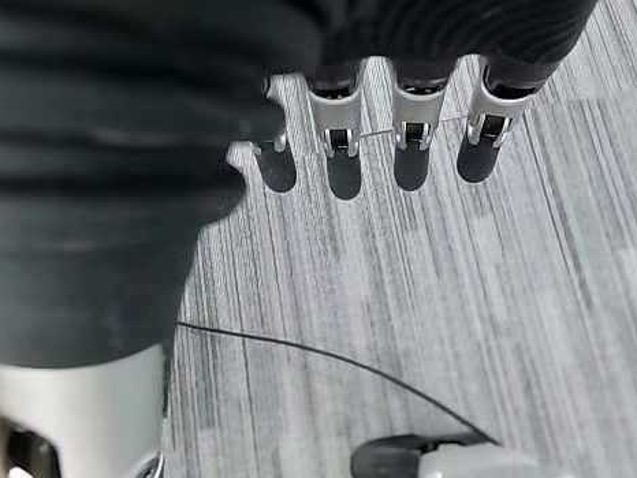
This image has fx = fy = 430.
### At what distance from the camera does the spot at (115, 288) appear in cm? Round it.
9 cm.

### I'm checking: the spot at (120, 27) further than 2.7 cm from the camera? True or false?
True.

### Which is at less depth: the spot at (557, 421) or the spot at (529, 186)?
The spot at (557, 421).

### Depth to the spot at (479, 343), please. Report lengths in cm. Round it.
61 cm.

